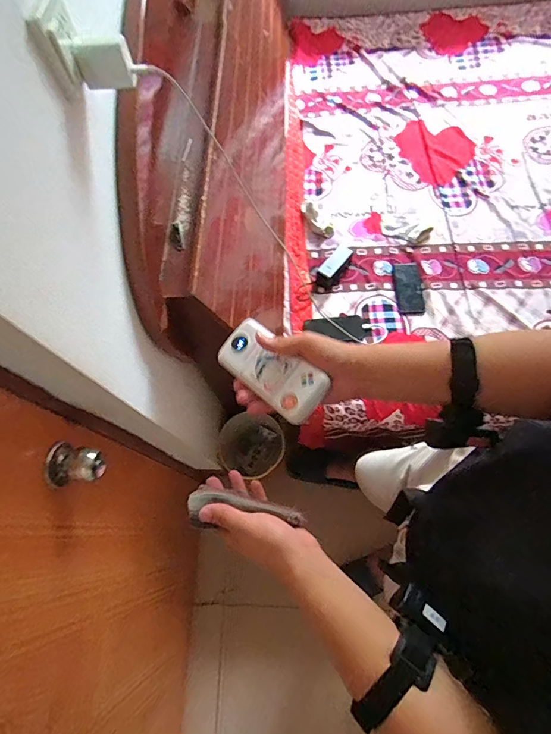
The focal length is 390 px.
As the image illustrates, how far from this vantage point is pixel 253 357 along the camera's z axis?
0.47m

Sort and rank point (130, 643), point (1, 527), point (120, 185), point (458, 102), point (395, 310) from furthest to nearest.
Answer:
point (458, 102)
point (395, 310)
point (130, 643)
point (120, 185)
point (1, 527)

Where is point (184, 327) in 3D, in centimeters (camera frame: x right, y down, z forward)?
(-20.9, -9.1, 89.1)

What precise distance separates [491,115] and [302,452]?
1372 mm

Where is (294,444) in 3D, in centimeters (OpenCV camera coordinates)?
(6.2, 25.5, 127.9)

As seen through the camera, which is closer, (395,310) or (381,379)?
(381,379)

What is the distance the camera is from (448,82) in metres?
1.45

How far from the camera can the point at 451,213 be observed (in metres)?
1.24

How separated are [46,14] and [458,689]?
0.80 metres

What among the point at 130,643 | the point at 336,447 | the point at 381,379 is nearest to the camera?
the point at 381,379

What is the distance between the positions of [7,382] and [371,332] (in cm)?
85.4

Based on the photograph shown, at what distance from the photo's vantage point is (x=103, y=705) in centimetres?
68.6

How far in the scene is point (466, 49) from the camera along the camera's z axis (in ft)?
4.97

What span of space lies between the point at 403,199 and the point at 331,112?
0.49 meters

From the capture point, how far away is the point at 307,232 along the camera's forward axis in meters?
1.23

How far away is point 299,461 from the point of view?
51.72 inches

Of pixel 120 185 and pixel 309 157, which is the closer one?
pixel 120 185

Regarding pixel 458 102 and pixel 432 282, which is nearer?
pixel 432 282

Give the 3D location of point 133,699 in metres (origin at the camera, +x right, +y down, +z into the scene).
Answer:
(-0.318, 0.746, 0.871)

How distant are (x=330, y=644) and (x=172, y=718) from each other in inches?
46.06

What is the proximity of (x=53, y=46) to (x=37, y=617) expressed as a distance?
72.9 centimetres

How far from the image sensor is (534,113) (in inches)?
54.78

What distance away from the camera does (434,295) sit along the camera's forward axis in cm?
112.3
